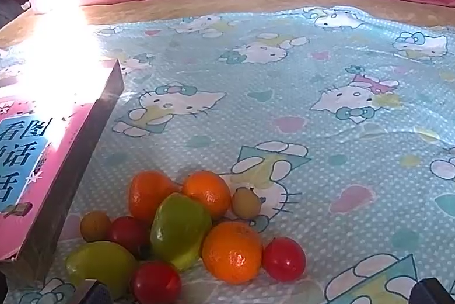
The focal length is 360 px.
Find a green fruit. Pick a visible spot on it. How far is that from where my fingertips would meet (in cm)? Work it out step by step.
Where the fingertips would meet: pixel (266, 277), depth ≈ 12.9 cm
Green fruit: pixel (179, 228), depth ≈ 22.9 cm
Forward = object depth − fingertip depth = 22.9 − 12.9 = 10.0 cm
Right of the fingertips ≈ -5.6 cm
Down from the fingertips ≈ -0.4 cm
Total distance = √(forward² + right² + down²) = √(10.0² + (-5.6)² + (-0.4)²) = 11.5 cm
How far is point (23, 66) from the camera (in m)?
0.500
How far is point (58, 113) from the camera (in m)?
0.377
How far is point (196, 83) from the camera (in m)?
0.426
